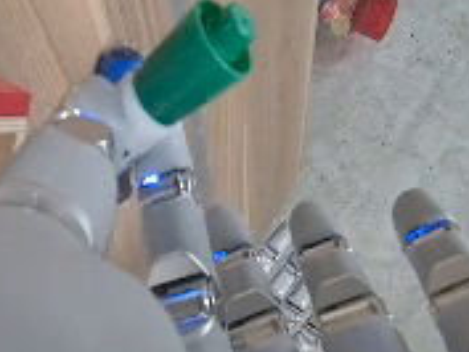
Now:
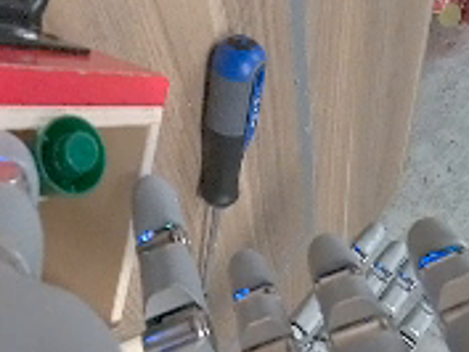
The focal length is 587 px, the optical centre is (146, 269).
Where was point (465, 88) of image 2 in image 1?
[356, 92]
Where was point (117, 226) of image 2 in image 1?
out of view
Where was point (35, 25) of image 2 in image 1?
out of view
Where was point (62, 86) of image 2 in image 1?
out of view
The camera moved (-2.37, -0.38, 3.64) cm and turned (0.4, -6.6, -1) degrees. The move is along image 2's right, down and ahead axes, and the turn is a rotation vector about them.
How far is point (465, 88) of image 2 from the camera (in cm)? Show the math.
In image 1: (356, 92)
Lens distortion: small, but non-square pixels can throw off triangulation
Depth by eye ~ 97.8 cm
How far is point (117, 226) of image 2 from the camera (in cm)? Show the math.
In image 1: out of view, so can't triangulate
Depth by eye ~ 20.2 cm
